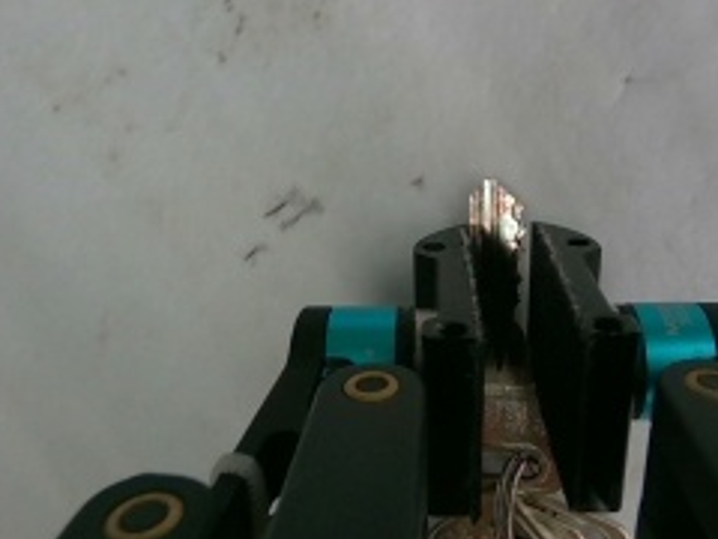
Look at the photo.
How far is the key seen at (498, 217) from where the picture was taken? 10.2 centimetres
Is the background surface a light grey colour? Yes, the background surface is light grey.
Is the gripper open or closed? The gripper is partly open, with a gap between its two jaws.
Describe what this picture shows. A black robotic gripper with teal parts is around a metal key with rings attached, against a light grey surface with a few dark marks.
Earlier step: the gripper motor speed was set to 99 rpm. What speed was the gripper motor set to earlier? The gripper motor was set to 99 rpm.
